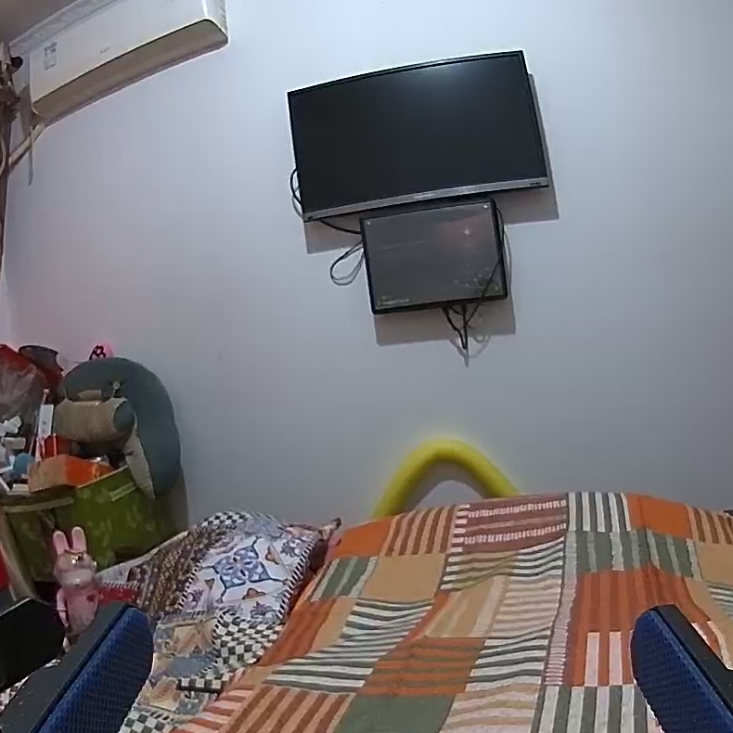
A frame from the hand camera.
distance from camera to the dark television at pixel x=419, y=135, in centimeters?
146.0 cm.
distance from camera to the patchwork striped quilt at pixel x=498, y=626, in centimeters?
66.3 cm.
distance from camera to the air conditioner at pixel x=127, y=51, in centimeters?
147.5 cm.
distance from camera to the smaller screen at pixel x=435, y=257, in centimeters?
154.0 cm.
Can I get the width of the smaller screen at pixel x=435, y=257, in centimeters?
38.3 cm.
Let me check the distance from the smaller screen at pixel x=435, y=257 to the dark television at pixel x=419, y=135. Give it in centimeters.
37.2 cm.
